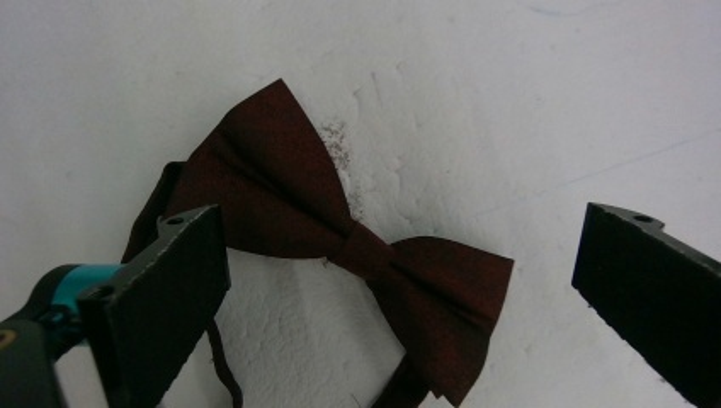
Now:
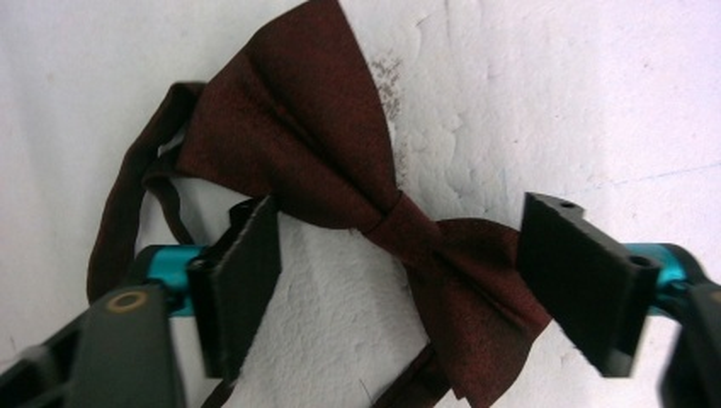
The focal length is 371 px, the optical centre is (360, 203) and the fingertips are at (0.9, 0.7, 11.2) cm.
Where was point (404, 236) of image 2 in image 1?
[363, 253]
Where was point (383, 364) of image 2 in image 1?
[369, 378]
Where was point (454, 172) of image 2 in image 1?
[403, 203]
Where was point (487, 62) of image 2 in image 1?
[413, 114]
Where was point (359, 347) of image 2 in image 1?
[347, 365]
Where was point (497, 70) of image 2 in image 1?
[422, 119]
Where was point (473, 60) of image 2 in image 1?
[402, 114]
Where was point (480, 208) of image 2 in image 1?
[429, 229]
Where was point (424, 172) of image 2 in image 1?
[377, 207]
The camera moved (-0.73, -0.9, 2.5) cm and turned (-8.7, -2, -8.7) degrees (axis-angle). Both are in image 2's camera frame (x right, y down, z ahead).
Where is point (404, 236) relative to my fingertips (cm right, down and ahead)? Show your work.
Same point in image 1: (363, 253)
Lens distortion: small
With the camera's turn undone = (363, 253) rotated by (8.7, 2, 8.7) degrees = (373, 197)
Disparity in y = 197 - 236 = -39 px
Pixels from centre = 197 - 203 = -6 px
Depth = (focal length × move down - pixels from centre × move ahead) / disparity = (371 × (-0.9) - (-6) × 2.5) / (-39) = (-333.9 - (-15)) / (-39) = -318.9 / (-39) = 8.2 cm
Right of the camera = (x - centre x) × depth / focal length = (404 - 360) × 8.2 / 371 = 1.0 cm
Down from the camera = (y - centre y) × depth / focal length = (236 - 203) × 8.2 / 371 = 0.7 cm
Offset = (right, down, depth) - fingertips = (1.0, 0.7, 8.2) - (0.9, 0.7, 11.2) = (0.1, 0.0, -3.0) cm
Between the fingers? maybe
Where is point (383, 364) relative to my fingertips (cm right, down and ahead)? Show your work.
Same point in image 1: (369, 378)
Lens distortion: small
With the camera's turn undone = (369, 378) rotated by (8.7, 2, 8.7) degrees = (360, 314)
Disparity in y = 314 - 364 = -50 px
Pixels from centre = 314 - 203 = 111 px
Depth = (focal length × move down - pixels from centre × move ahead) / disparity = (371 × (-0.9) - 111 × 2.5) / (-50) = (-333.9 - 277.5) / (-50) = -611.4 / (-50) = 12.2 cm
Right of the camera = (x - centre x) × depth / focal length = (383 - 360) × 12.2 / 371 = 0.8 cm
Down from the camera = (y - centre y) × depth / focal length = (364 - 203) × 12.2 / 371 = 5.3 cm
Offset = (right, down, depth) - fingertips = (0.8, 5.3, 12.2) - (0.9, 0.7, 11.2) = (-0.1, 4.6, 1.0) cm
Between the fingers? no
